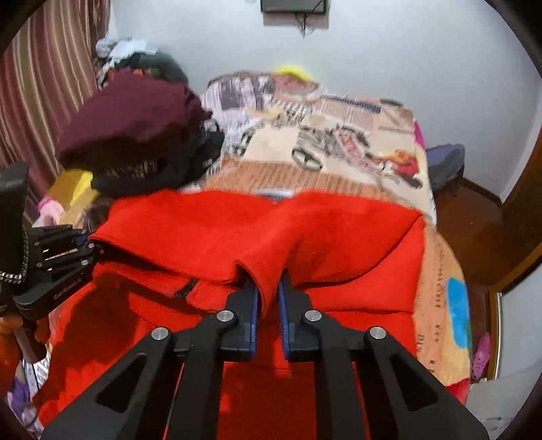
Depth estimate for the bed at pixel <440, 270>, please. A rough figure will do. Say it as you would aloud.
Twenty centimetres
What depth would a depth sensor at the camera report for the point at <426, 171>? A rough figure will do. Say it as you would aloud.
Forty-nine centimetres
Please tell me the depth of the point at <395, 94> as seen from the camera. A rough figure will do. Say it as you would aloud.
Ninety-six centimetres
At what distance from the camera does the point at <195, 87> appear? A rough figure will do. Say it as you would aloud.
One hundred thirty-eight centimetres
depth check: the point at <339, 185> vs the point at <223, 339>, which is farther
The point at <339, 185>
